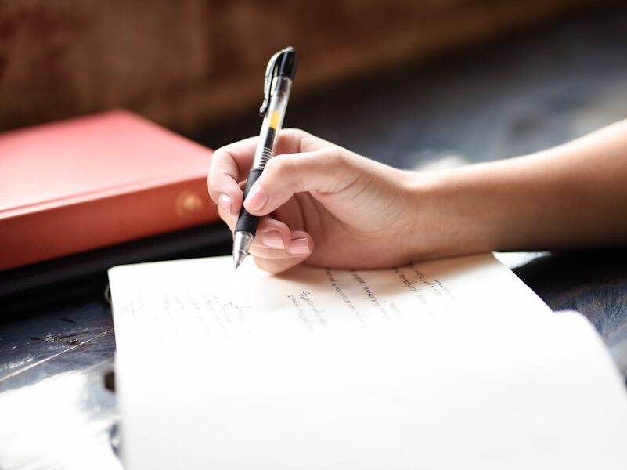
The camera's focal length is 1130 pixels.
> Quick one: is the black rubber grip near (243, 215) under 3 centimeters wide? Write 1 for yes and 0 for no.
1
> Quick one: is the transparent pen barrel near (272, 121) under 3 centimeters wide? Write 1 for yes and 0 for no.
1
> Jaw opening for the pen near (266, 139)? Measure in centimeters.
~1.0 centimeters
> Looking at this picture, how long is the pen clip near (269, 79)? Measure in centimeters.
~4.3 centimeters
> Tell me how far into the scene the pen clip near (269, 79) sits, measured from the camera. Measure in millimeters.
~709 millimeters
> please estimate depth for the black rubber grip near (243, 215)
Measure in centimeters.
~65.3 centimeters
